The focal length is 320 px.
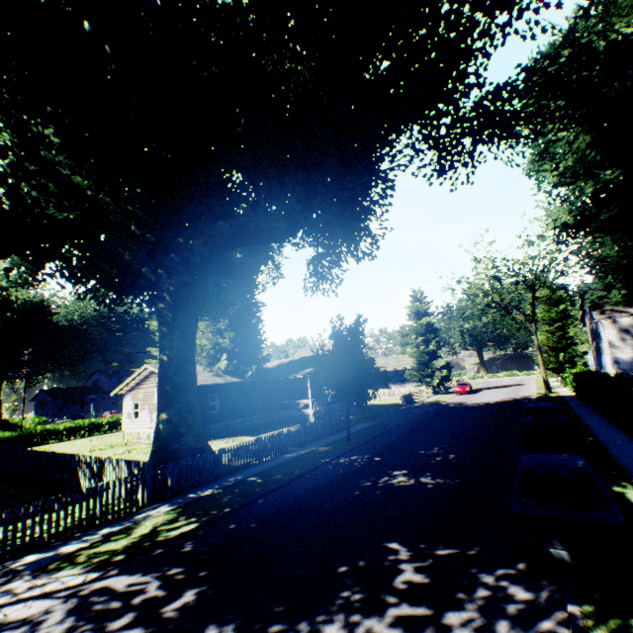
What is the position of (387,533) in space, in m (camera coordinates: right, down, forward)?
(1.79, 5.51, 8.03)

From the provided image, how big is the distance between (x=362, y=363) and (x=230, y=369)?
1612cm

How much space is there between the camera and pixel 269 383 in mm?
33562

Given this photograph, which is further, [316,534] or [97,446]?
[97,446]

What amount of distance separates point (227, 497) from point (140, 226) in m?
10.00

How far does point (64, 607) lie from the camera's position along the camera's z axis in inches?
249

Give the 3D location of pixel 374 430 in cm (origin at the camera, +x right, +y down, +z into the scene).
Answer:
(400, 790, 2189)

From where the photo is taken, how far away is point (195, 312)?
15.9 metres

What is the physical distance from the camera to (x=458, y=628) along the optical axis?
4.94 meters

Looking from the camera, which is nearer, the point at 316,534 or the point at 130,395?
the point at 316,534

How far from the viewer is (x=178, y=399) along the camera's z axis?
46.9 feet

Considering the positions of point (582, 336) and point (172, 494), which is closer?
point (172, 494)

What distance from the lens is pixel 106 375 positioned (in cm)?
7212

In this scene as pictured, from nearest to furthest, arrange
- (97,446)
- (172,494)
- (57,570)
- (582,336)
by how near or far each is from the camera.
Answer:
(57,570), (172,494), (97,446), (582,336)

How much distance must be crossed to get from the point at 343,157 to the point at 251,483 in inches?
695

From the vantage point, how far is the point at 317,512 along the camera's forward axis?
9680 millimetres

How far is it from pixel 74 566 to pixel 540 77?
23.2m

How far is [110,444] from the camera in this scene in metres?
28.5

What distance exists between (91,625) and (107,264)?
1520 cm

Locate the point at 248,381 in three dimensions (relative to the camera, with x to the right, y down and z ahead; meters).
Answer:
(-6.32, 6.04, 29.53)

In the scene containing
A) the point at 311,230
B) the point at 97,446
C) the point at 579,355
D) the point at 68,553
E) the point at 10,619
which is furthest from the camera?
the point at 579,355

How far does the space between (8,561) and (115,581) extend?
390 cm

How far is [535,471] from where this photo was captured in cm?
695
